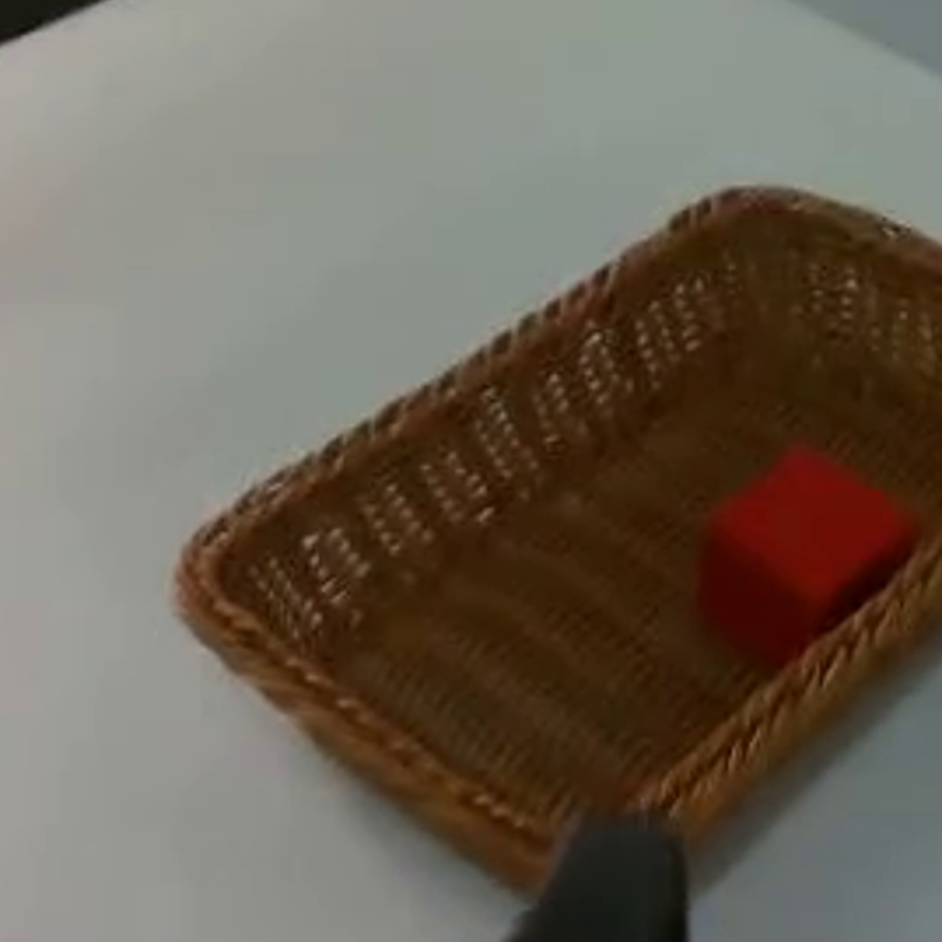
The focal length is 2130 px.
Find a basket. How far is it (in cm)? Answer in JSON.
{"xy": [460, 586], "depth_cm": 71.4}
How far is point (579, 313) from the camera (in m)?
0.741
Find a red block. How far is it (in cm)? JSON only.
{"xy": [796, 551], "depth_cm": 64.5}
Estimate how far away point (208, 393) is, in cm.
79.8
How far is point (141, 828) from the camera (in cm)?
65.3
